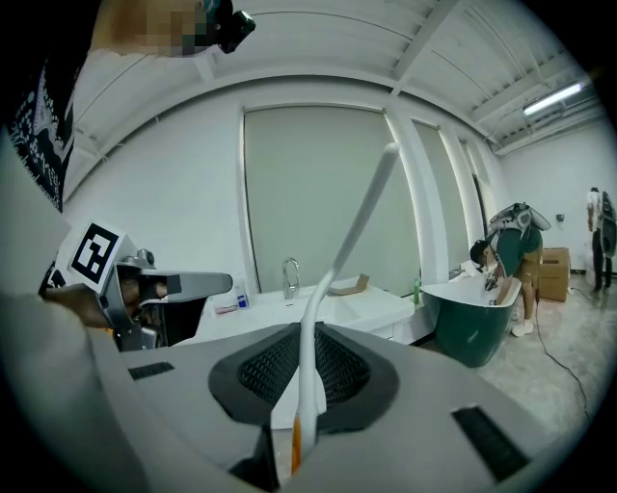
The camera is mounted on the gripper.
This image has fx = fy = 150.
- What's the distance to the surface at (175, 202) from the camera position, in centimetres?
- 80.2 centimetres
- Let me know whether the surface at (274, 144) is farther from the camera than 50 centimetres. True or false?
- True
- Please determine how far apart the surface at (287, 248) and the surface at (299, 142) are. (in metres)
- 0.938 metres
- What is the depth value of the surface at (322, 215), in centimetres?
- 114.6 centimetres
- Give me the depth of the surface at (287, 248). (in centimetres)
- 111.3 centimetres
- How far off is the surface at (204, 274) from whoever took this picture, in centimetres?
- 14.7 centimetres
